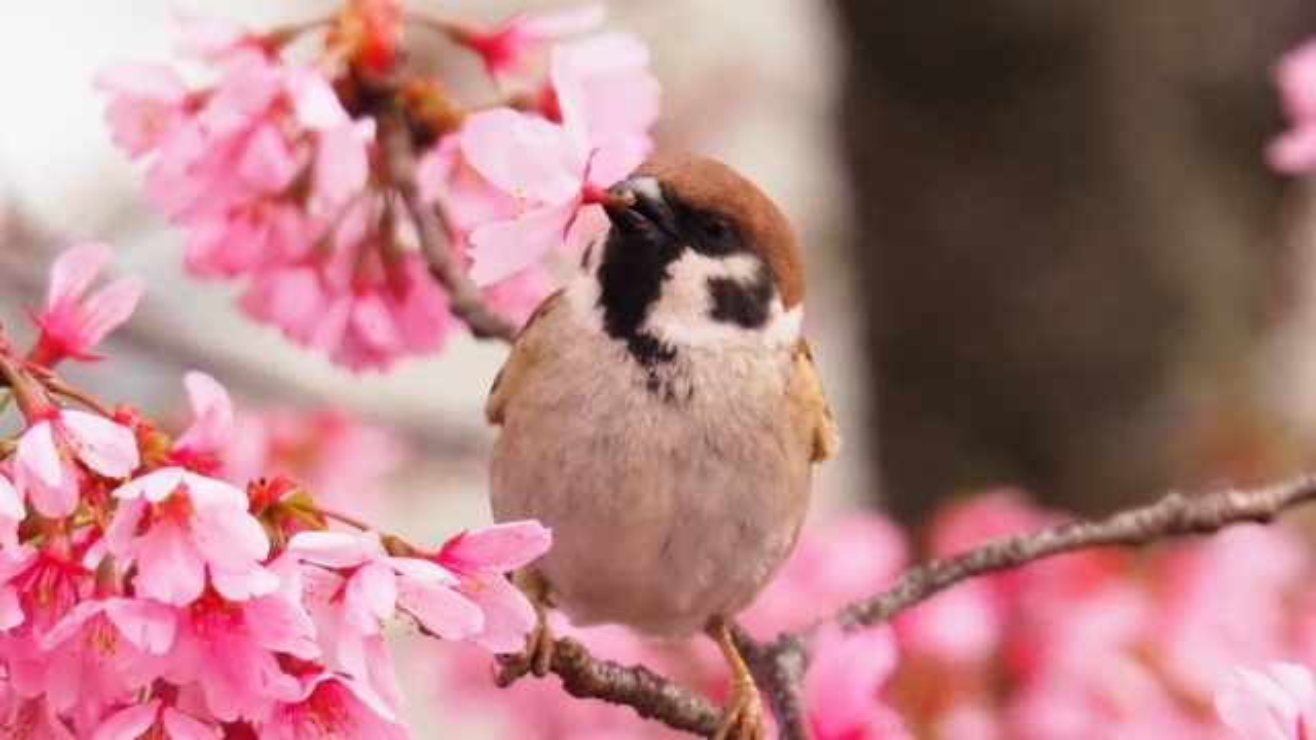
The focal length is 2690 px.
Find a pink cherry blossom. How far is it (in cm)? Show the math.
Pixel: (533, 177)
Endpoints: (496, 280), (566, 54)
Size in the image = √((566 - 496)² + (280 - 54)²) = 237 px
Real size ≈ 4.0 cm
Distance = focal length · real size / size in the image = 2690 · 4.0 / 237 = 45.4 cm
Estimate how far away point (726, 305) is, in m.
0.563
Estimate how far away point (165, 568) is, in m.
0.418
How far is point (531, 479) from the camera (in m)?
0.554
